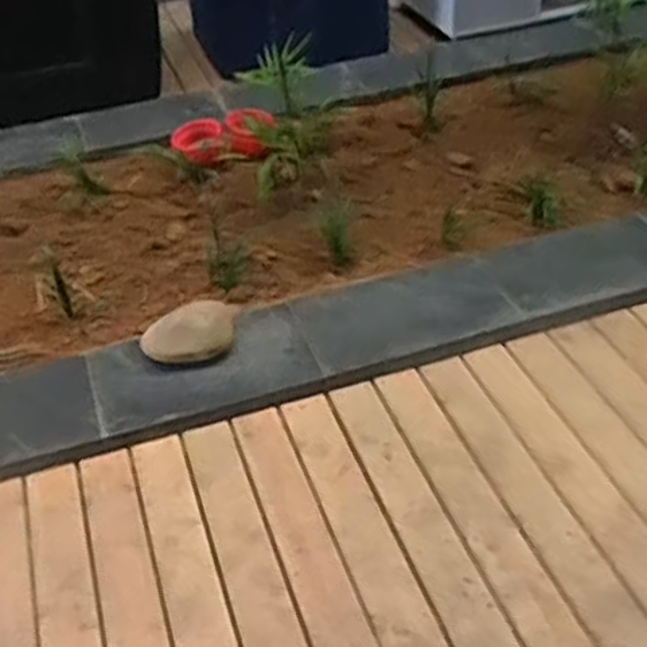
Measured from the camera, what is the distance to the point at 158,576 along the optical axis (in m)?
1.483

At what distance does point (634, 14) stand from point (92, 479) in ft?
6.440

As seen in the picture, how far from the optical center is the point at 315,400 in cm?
176.8

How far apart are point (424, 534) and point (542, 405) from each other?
1.356ft

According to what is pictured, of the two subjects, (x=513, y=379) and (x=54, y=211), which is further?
(x=54, y=211)

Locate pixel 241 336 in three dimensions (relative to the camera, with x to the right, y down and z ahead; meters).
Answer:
(-0.181, 0.030, 1.868)

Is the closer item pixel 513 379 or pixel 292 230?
pixel 513 379

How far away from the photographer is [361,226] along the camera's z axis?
2281 mm

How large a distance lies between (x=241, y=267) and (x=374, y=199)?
471mm

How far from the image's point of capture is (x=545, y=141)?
2469 millimetres

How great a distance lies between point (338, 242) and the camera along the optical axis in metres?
2.220

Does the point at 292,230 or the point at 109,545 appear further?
the point at 292,230

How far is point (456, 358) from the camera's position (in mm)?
1875

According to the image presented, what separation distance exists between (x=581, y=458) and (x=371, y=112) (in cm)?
150.2

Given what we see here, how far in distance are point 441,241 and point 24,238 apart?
1.112 m

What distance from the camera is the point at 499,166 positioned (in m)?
2.462

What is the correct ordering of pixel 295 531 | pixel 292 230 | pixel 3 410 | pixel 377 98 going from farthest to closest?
pixel 377 98, pixel 292 230, pixel 3 410, pixel 295 531

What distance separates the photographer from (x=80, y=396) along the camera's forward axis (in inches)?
71.99

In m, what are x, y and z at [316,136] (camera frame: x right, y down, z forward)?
(-0.020, -0.544, 2.507)

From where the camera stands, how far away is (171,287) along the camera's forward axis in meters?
2.191

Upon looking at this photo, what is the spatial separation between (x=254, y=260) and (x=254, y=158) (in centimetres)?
40.9

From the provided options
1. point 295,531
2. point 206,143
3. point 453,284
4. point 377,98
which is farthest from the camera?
point 377,98

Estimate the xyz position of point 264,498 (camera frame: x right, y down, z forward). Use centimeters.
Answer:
(-11.2, 33.2, 159.8)
